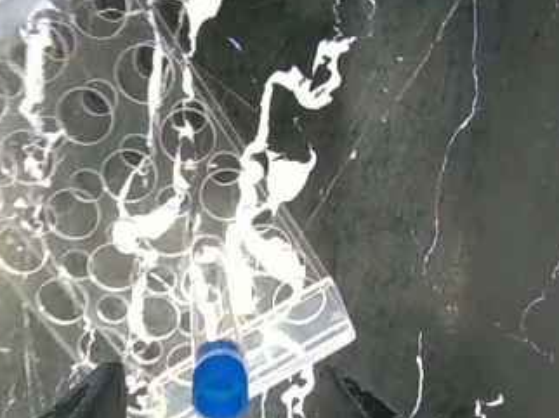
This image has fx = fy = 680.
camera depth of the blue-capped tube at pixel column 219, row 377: 5.8 inches.
